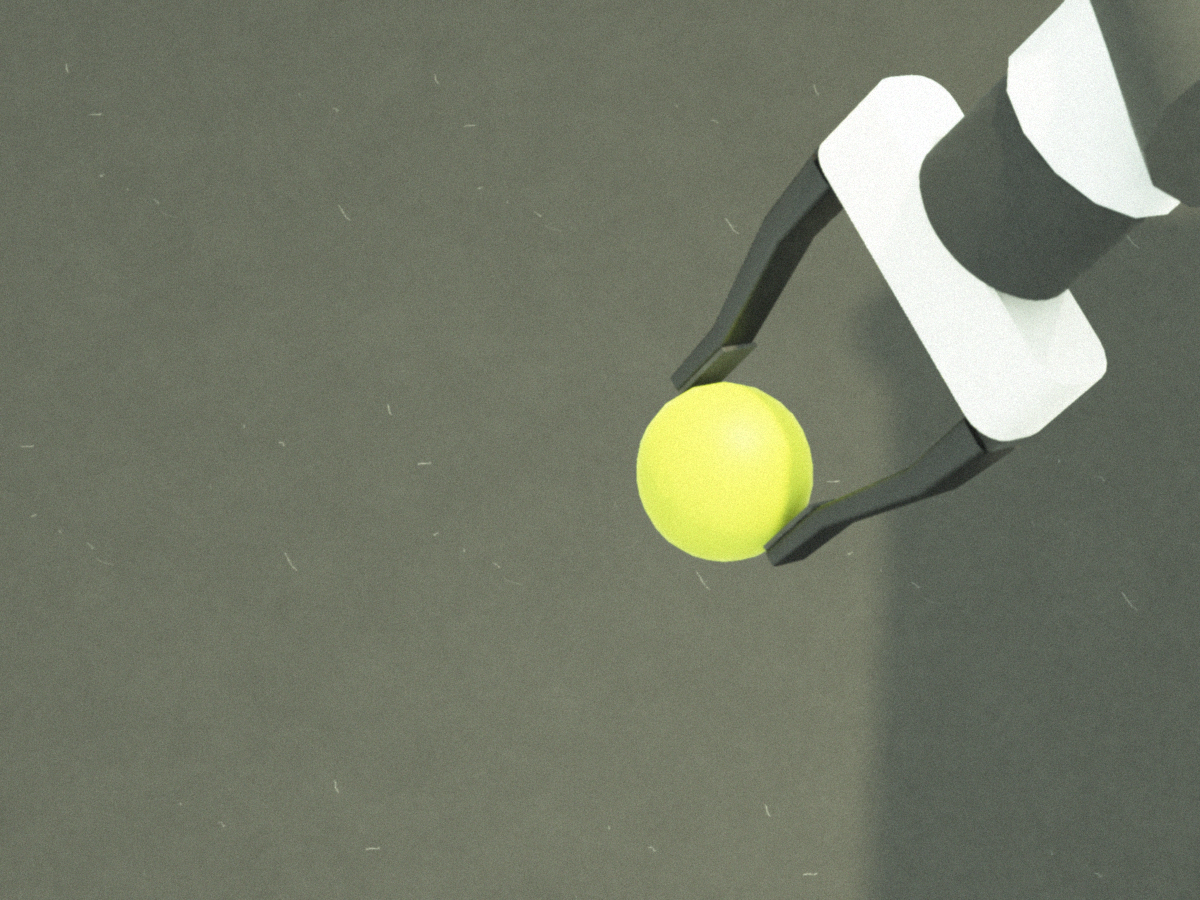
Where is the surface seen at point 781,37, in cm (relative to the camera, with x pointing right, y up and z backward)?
(15.0, 34.2, -241.8)

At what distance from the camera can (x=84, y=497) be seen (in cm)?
226.1

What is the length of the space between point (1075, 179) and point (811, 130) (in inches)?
58.93

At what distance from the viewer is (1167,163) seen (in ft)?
2.782

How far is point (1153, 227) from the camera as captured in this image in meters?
2.303

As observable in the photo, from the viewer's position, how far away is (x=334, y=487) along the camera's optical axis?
224.9 cm

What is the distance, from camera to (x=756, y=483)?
102.0 centimetres

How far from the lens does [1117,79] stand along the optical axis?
85.7cm

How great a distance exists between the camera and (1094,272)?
90.07 inches

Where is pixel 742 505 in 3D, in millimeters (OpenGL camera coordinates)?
(50, -19, -1021)

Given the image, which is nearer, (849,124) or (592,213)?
(849,124)

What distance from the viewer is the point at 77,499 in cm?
226.1

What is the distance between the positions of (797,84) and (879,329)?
243 mm

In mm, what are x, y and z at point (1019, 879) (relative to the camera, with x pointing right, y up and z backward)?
(295, -302, -2057)

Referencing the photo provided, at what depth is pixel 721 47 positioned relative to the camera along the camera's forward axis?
7.933 feet

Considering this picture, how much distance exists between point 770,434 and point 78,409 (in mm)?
1359

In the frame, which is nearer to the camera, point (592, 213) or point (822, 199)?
point (822, 199)

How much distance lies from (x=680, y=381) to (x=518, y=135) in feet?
4.462

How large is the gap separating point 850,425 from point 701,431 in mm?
1226

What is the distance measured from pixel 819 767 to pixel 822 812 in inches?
1.36

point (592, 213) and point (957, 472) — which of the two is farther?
point (592, 213)
